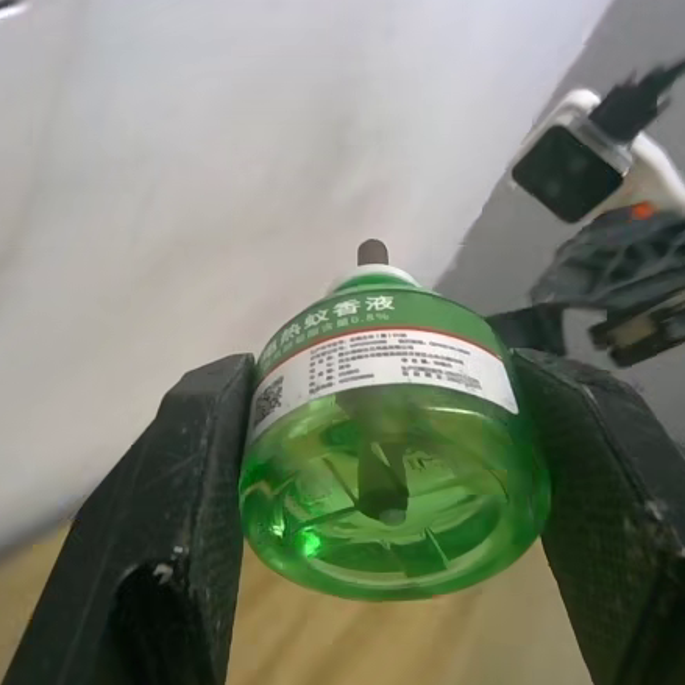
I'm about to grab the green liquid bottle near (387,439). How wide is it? About 4.8 cm, judging by the image.
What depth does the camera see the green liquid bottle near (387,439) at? Looks like 7.8 cm.
